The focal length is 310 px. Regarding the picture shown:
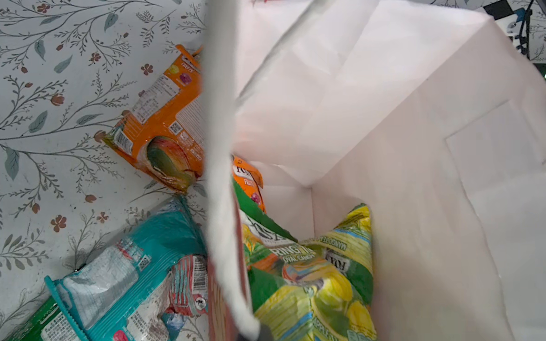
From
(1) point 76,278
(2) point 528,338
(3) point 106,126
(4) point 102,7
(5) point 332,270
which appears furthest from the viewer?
(4) point 102,7

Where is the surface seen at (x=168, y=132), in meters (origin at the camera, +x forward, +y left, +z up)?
(0.341, 0.117, 0.040)

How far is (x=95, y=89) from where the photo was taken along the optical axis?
0.394m

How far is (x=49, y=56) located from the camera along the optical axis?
1.301 feet

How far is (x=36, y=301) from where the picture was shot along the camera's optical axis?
0.305 meters

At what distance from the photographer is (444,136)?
0.674 feet

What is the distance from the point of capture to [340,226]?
289 millimetres

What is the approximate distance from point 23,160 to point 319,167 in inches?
13.46

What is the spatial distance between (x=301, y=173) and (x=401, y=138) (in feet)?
0.457

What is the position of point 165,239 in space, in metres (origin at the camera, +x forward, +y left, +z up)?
(0.307, 0.108, -0.064)

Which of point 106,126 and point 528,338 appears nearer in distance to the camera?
point 528,338

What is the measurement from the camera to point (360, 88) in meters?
0.214

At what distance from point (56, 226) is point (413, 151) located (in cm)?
36.1

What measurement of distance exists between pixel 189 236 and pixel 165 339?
0.300 ft

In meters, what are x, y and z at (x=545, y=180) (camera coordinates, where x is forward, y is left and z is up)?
(0.157, -0.128, -0.004)

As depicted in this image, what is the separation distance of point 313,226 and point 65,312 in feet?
0.866

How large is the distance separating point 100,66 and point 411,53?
39.0 cm

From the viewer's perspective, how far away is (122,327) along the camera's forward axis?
265mm

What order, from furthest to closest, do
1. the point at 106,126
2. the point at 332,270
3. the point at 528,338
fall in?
the point at 106,126
the point at 332,270
the point at 528,338

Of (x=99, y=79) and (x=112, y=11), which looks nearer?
(x=99, y=79)

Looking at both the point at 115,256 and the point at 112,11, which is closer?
the point at 115,256

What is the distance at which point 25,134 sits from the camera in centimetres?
35.7

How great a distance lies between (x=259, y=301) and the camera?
190 mm
